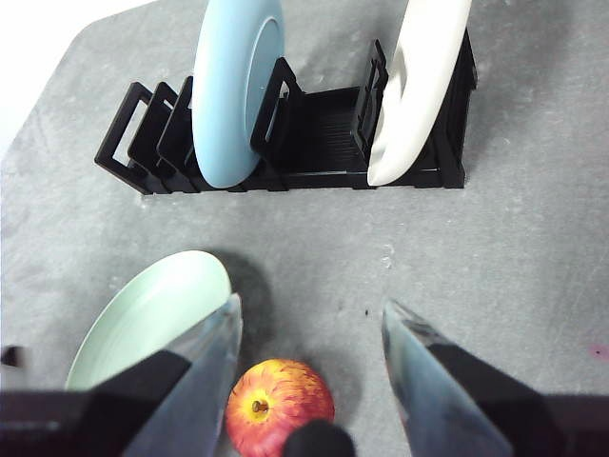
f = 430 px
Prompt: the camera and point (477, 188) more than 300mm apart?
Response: yes

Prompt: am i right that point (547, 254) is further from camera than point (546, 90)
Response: no

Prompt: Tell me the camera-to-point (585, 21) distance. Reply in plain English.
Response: 376mm from the camera.

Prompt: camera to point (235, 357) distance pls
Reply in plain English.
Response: Roughly 121mm from the viewpoint.

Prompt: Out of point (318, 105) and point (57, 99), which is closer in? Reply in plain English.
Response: That would be point (318, 105).

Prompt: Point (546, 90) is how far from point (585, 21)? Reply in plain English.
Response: About 79mm apart.

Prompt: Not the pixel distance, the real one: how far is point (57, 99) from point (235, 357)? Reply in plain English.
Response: The distance is about 866mm.

